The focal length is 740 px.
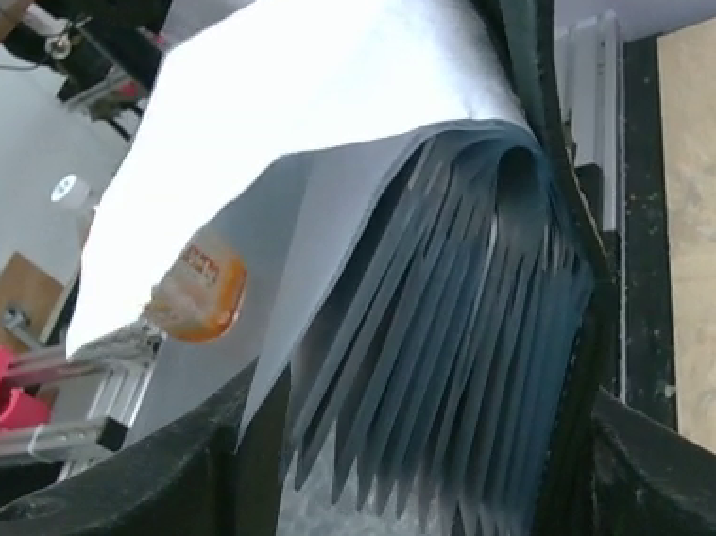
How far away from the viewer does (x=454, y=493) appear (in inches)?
4.28

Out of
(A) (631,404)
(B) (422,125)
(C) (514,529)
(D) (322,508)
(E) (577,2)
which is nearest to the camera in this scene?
(B) (422,125)

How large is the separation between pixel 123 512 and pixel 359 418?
1.62 inches

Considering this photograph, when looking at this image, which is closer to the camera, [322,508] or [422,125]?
[422,125]

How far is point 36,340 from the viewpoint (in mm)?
2852

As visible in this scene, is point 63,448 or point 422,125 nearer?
point 422,125

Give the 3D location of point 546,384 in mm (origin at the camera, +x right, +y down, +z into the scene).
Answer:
(27, 16, 103)

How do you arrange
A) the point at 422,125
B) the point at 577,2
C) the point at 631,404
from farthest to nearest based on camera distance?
the point at 577,2
the point at 631,404
the point at 422,125

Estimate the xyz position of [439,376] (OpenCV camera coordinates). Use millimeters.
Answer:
(12, 15, 105)

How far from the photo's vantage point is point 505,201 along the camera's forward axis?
0.10m

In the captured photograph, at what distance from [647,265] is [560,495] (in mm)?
462

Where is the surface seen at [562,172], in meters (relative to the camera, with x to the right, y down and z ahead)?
(0.026, -0.012, 0.092)

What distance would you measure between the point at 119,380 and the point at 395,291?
2.609 ft

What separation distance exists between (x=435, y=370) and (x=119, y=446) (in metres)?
0.73

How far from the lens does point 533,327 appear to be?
10.2 cm

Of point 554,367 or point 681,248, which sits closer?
point 554,367

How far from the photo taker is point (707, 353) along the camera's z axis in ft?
1.49

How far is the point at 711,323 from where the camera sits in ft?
1.53

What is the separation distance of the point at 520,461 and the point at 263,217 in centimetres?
75.5

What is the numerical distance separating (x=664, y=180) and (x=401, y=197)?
0.52 m

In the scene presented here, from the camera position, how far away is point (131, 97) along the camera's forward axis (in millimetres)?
1800

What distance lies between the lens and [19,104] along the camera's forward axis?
9.225 ft

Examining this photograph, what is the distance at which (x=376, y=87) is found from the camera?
10.0 centimetres
